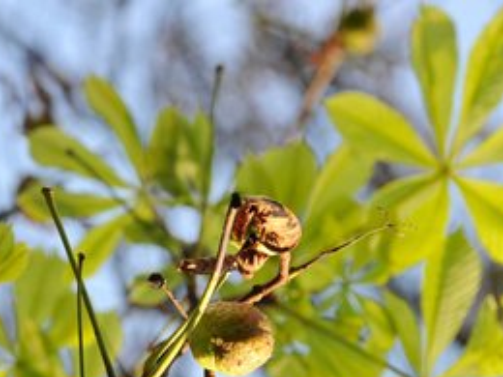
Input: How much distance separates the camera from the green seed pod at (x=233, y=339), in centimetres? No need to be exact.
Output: 73 centimetres
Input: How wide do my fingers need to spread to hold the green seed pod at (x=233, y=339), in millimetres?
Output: 35 millimetres
